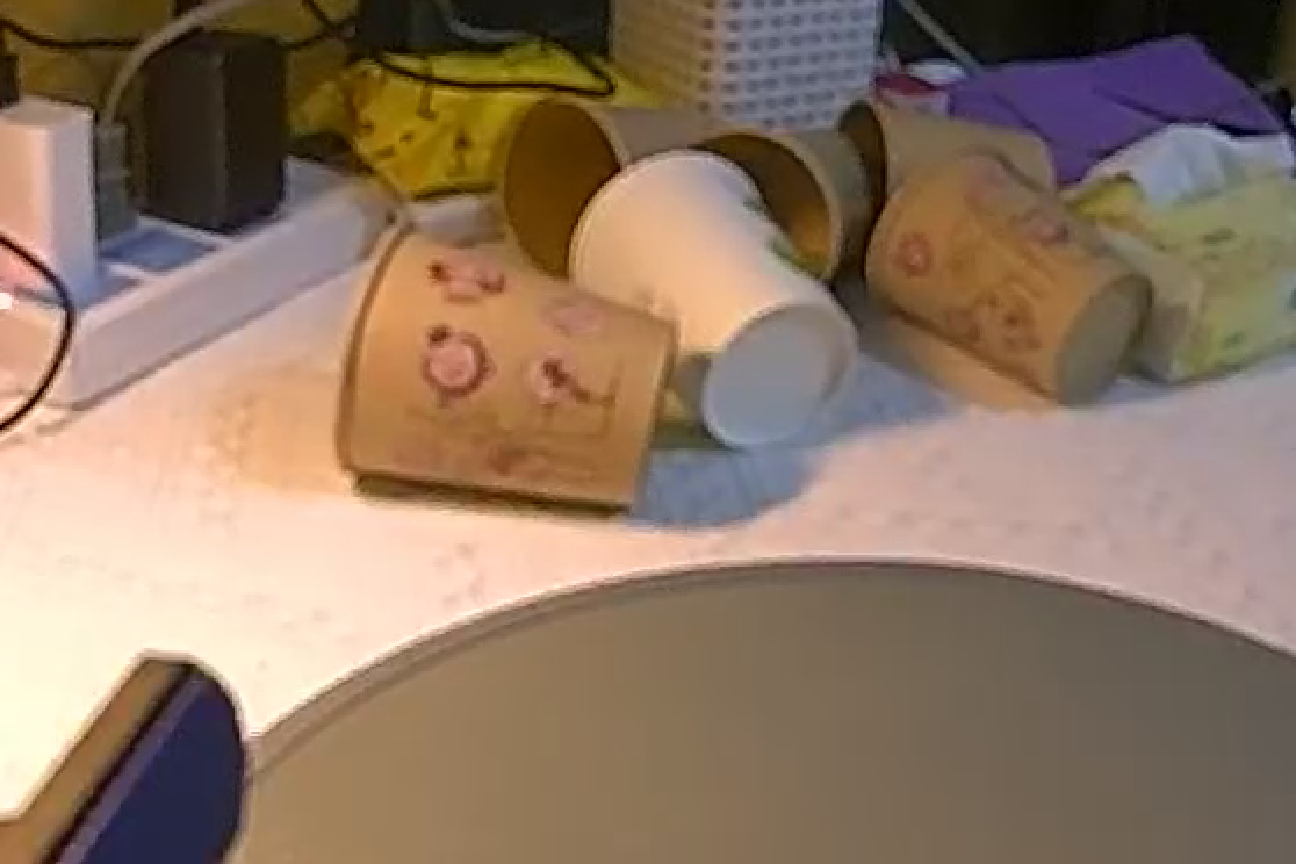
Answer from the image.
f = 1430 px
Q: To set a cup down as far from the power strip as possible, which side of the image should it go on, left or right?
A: right
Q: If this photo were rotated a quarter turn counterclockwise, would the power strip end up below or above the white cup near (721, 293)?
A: below
